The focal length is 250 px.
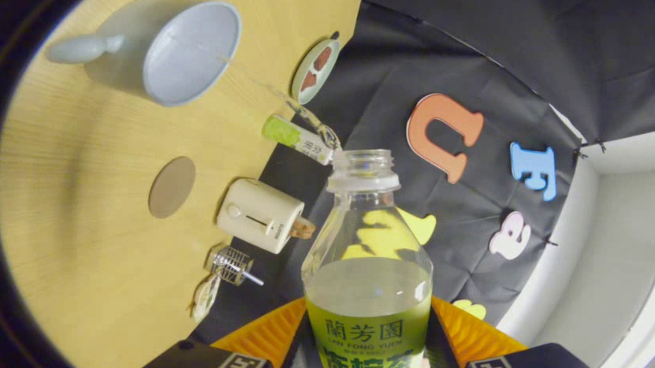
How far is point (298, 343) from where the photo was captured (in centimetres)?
9.0

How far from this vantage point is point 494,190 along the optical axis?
2.826 ft

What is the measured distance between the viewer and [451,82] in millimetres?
784

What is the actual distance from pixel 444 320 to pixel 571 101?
1241 mm

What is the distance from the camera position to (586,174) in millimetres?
994

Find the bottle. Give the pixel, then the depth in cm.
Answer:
(368, 279), 9.5 cm

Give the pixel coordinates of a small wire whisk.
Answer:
(228,269)

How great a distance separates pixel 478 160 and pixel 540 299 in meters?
1.281

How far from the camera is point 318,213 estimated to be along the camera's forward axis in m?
0.815

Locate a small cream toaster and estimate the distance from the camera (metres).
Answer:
[258,216], 0.534 metres

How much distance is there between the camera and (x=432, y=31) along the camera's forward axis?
29.02 inches

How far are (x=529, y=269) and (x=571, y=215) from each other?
0.562 m

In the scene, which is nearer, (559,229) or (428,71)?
(428,71)

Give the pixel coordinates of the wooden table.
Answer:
(98, 239)

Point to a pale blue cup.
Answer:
(190, 50)

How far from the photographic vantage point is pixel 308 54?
21.92 inches

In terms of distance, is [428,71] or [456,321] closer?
[456,321]

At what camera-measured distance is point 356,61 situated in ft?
2.501

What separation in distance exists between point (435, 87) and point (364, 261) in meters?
0.890

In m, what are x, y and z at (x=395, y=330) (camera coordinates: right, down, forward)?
(0.026, 0.072, 0.088)

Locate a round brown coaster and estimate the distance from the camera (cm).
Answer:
(173, 187), 37.6 cm

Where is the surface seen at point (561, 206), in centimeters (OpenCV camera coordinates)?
(118.9, 11.4, 88.6)

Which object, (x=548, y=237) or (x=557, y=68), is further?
(x=548, y=237)
